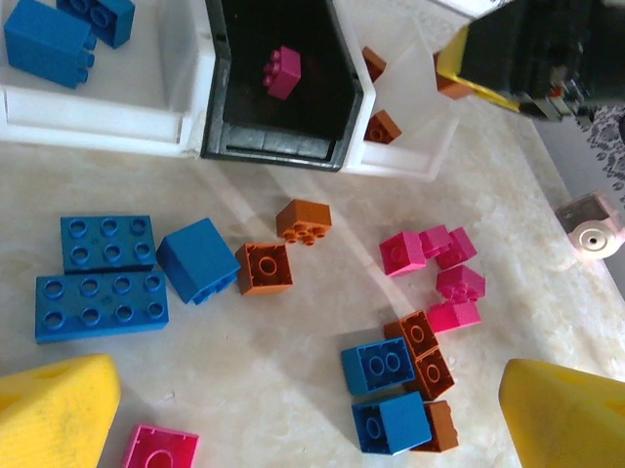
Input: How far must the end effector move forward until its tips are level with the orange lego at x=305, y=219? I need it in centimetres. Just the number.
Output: 19
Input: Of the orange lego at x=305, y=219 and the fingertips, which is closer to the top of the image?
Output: the orange lego at x=305, y=219
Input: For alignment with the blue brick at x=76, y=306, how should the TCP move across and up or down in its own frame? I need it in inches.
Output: 5 left, 2 down
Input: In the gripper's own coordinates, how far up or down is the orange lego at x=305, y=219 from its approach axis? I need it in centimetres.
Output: 4 down
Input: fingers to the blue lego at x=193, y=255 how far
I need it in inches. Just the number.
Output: 6
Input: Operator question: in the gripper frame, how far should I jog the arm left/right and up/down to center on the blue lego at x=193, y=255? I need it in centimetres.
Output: 7 left, 4 down
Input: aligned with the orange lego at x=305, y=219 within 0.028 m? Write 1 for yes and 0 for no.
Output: 0
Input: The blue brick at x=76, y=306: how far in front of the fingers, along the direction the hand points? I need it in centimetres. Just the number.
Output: 9
